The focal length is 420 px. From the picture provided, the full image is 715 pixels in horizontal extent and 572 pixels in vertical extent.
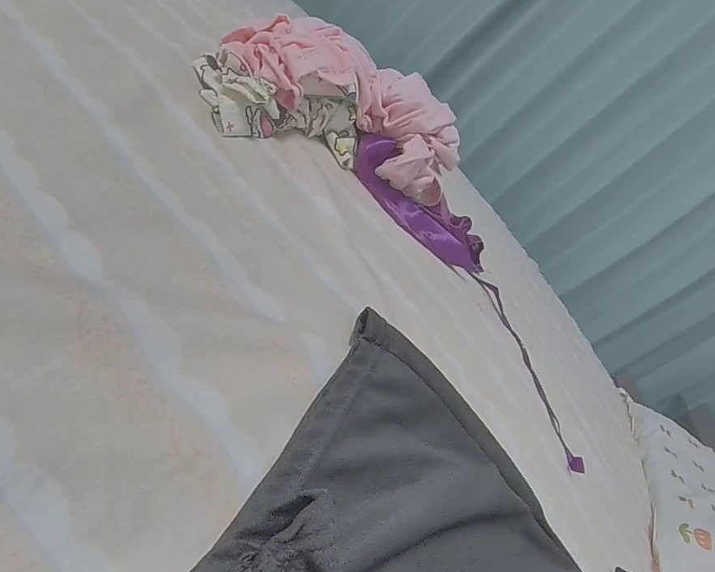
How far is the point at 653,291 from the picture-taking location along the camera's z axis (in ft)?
4.607

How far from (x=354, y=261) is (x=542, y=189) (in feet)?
4.453

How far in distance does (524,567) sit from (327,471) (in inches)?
7.44

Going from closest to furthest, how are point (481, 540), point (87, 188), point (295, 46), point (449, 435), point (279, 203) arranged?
1. point (87, 188)
2. point (481, 540)
3. point (449, 435)
4. point (279, 203)
5. point (295, 46)

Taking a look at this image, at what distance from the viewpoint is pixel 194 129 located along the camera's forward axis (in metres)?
0.307

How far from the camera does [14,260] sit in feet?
0.443

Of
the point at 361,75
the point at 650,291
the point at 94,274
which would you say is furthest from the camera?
the point at 650,291

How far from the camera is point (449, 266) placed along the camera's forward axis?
530 mm

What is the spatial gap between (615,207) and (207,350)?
1.578 meters

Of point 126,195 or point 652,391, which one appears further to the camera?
point 652,391

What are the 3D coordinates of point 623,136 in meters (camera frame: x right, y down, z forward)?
(0.880, -0.525, 1.347)

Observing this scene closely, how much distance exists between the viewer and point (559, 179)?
1.457 m

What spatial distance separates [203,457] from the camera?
0.143 metres

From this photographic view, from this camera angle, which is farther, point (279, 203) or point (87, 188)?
point (279, 203)

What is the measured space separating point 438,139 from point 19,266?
45.2 centimetres

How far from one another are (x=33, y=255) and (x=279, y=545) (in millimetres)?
153

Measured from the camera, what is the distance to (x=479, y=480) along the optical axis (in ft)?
0.850

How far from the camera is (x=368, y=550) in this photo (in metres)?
0.162

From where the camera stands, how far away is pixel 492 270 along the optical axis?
0.703 m

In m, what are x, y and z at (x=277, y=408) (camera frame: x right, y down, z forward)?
(-0.036, 0.055, 0.185)

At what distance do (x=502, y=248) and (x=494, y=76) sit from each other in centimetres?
84.7

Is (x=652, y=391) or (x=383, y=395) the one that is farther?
(x=652, y=391)

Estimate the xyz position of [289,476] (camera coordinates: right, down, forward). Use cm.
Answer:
(-2.7, 7.9, 16.3)
